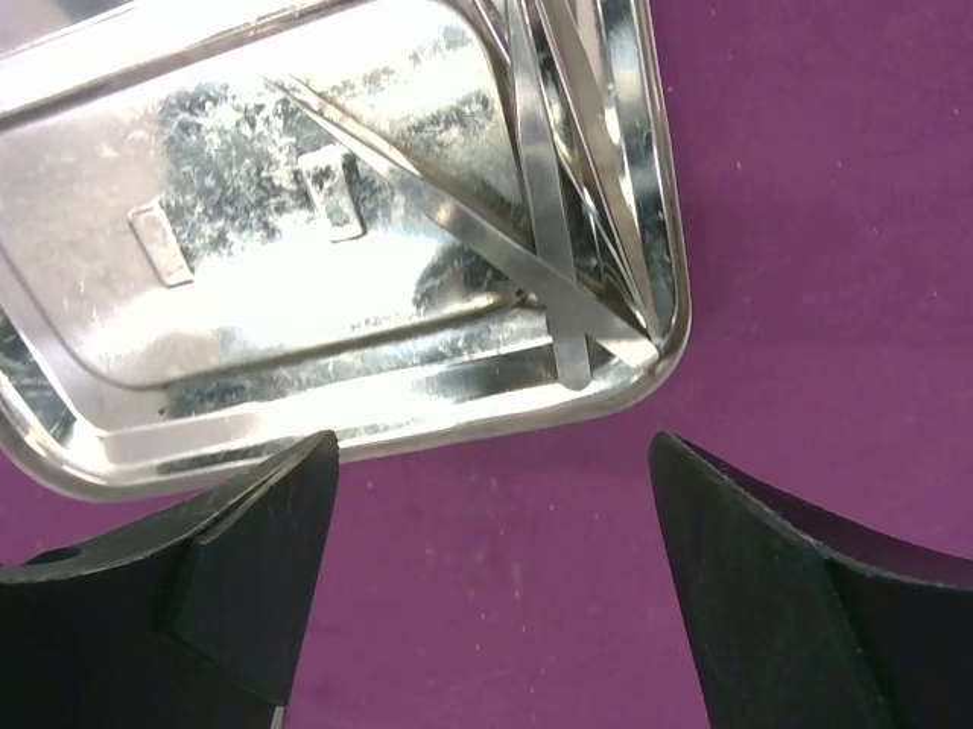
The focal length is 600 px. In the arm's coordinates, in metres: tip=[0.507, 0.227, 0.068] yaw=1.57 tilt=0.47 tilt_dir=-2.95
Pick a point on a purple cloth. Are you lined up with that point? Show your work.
Purple cloth: at (494, 593)
Spot straight below the gripper: (508, 370)
Error right in the picture ≈ -0.006 m
Error up in the picture ≈ -0.102 m
Picture right, in the arm's axes = (cos(yaw), sin(yaw)) = (cos(1.57), sin(1.57)) = (0.001, 1.000)
Picture up, in the arm's axes = (-sin(yaw), cos(yaw)) = (-1.000, 0.001)
Move = error right * picture right + error up * picture up = -0.006 * (0.001, 1.000) + (-0.102) * (-1.000, 0.001) = (0.102, -0.006) m
Goal = tip + move = (0.507, 0.227) + (0.102, -0.006) = (0.609, 0.221) m
Distance to move = sqrt(0.102^2 + (-0.006)^2) = 0.102 m
Lined up (within 0.02 m)? 0.102 >= 0.02, so no
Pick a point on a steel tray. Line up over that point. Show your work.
Steel tray: at (376, 220)
Spot straight below the gripper: (508, 370)
Error right in the picture ≈ -0.039 m
Error up in the picture ≈ 0.047 m
Picture right, in the arm's axes = (cos(yaw), sin(yaw)) = (cos(1.57), sin(1.57)) = (0.001, 1.000)
Picture up, in the arm's axes = (-sin(yaw), cos(yaw)) = (-1.000, 0.001)
Move = error right * picture right + error up * picture up = -0.039 * (0.001, 1.000) + 0.047 * (-1.000, 0.001) = (-0.047, -0.039) m
Goal = tip + move = (0.507, 0.227) + (-0.047, -0.039) = (0.460, 0.188) m
Distance to move = sqrt((-0.047)^2 + (-0.039)^2) = 0.061 m
Lined up before the move (within 0.02 m)? 0.061 >= 0.02, so no
